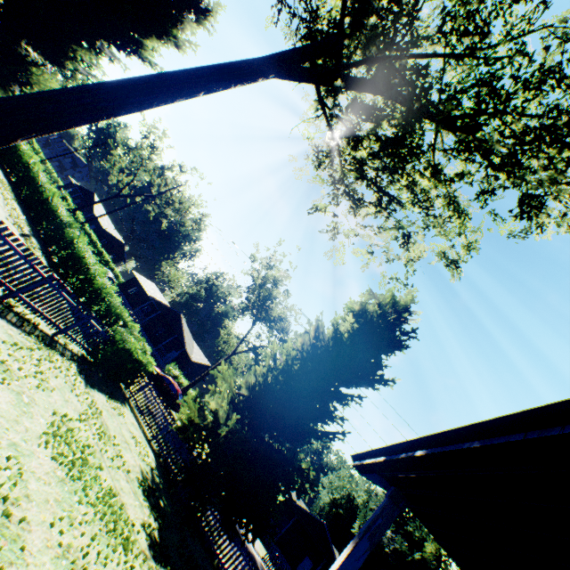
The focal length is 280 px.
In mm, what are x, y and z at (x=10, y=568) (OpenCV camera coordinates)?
(-3551, 3666, 3684)

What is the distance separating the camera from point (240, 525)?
1059 centimetres

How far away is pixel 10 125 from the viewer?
4.40 metres

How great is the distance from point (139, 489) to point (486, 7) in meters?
16.5

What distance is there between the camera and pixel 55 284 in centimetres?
888

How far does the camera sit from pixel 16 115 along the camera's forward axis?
14.4ft

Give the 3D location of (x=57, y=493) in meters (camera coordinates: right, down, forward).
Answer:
(-4.29, 3.93, 5.37)

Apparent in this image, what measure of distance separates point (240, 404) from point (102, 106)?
12228mm

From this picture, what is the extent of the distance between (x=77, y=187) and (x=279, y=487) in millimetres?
73383

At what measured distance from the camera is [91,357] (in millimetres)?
11742

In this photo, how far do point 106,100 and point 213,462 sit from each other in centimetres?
1348

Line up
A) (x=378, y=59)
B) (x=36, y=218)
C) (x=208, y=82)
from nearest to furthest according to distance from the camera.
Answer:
(x=208, y=82) → (x=378, y=59) → (x=36, y=218)

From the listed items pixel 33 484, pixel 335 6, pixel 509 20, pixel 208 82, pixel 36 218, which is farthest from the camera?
pixel 36 218

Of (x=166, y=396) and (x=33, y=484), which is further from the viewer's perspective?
(x=166, y=396)

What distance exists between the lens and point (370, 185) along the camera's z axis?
1333cm

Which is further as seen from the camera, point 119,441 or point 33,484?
point 119,441

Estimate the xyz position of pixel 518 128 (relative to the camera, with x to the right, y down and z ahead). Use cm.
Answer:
(797, -533, 971)

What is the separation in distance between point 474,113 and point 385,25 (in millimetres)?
4243

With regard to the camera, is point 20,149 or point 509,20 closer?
point 509,20

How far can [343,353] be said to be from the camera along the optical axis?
47.4 feet

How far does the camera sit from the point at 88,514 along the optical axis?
5.88 metres

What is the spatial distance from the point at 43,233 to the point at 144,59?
16610mm

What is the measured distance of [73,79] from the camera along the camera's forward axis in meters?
62.1
